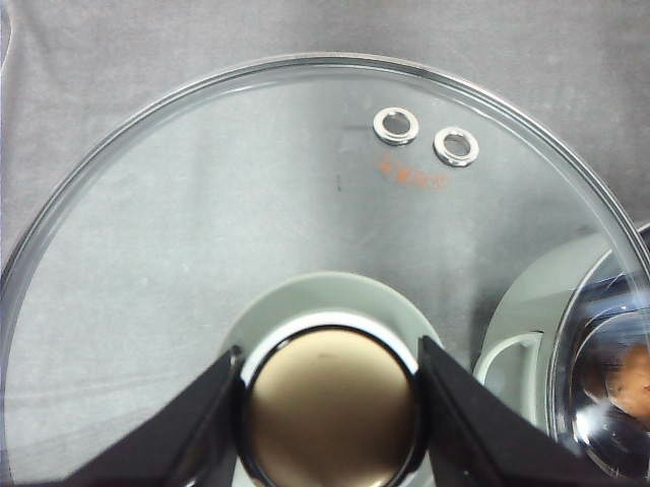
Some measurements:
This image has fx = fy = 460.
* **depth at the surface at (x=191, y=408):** 4 in
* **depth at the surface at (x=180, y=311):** 16 in
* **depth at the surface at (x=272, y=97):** 17 in
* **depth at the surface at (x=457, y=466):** 4 in
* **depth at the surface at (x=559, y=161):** 7 in
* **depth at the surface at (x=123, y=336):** 16 in
